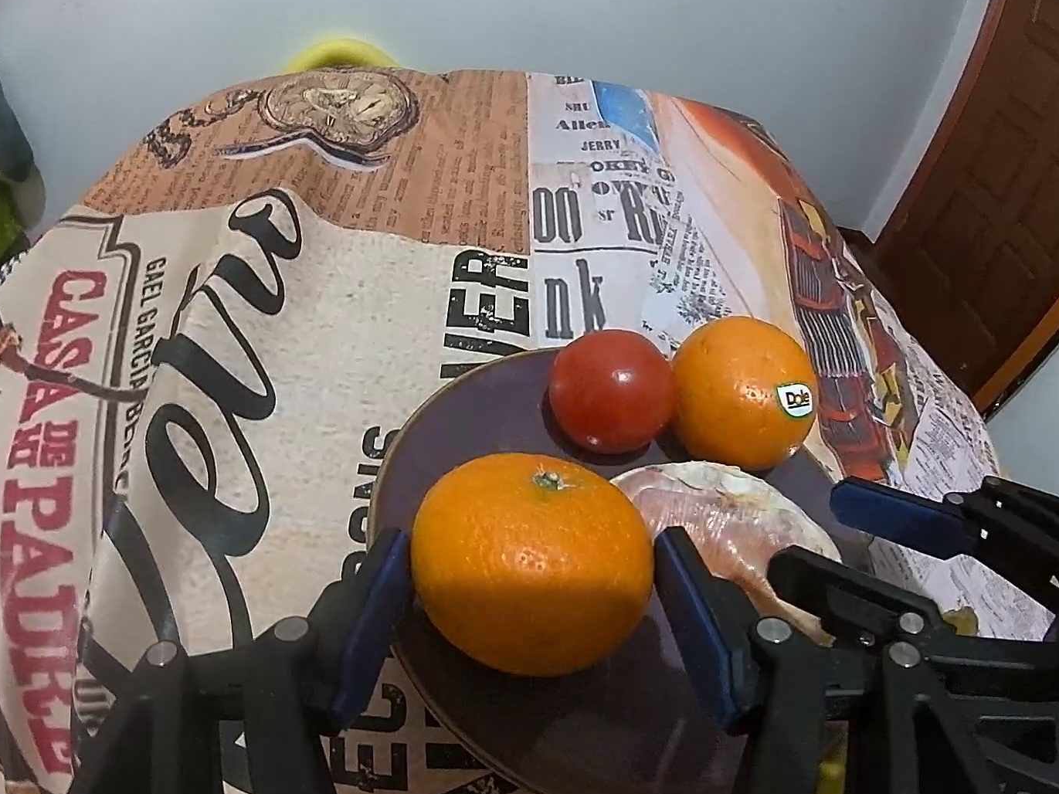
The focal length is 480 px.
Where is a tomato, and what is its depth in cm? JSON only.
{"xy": [610, 381], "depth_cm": 16.8}
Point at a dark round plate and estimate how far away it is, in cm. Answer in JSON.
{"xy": [619, 740], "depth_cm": 11.0}
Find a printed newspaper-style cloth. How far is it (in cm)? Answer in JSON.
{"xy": [155, 433], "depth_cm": 12.9}
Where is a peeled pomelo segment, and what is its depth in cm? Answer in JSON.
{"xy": [734, 517], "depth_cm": 15.8}
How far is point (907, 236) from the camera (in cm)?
146.2
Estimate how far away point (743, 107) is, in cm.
112.2
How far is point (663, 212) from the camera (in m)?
0.296
